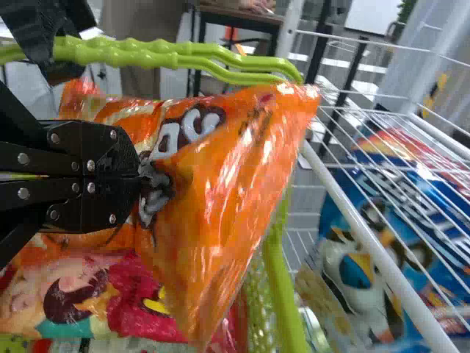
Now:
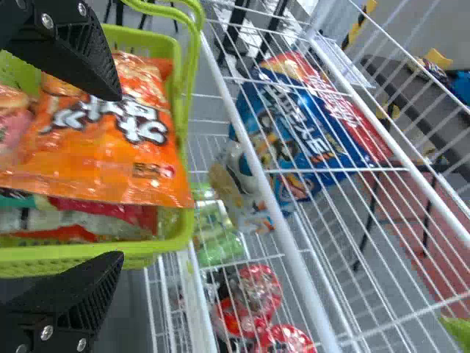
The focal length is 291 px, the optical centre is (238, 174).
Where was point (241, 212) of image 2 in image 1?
[350, 341]
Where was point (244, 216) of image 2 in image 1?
[354, 347]
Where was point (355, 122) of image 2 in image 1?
out of view
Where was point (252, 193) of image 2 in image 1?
[363, 315]
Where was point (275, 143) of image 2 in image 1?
[393, 244]
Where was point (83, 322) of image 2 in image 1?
on the gripper
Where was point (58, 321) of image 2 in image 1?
on the gripper
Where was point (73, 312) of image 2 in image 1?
on the gripper
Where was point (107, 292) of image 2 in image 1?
out of view
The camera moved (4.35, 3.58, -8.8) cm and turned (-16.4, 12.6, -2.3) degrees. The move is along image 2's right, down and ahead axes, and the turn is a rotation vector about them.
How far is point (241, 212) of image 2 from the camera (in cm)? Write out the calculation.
Same point in image 1: (350, 341)
Lens distortion: small
Corrected for the turn = (350, 341) rotated by (16.4, -12.6, 2.3) degrees = (269, 240)
Disparity in x = 269 − 241 = 28 px
Pixels from centre = 269 − 238 = 31 px
Depth = (focal length × move right − pixels from centre × move ahead) ÷ disparity = (291 × 4.35 − 31 × (-8.8)) ÷ 28 = (1265.85 − (-272.8)) ÷ 28 = 1538.65 ÷ 28 = 55.0 cm
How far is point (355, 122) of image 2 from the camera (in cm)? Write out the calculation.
Same point in image 1: out of view, so can't triangulate
Depth by eye ≈ 46.7 cm
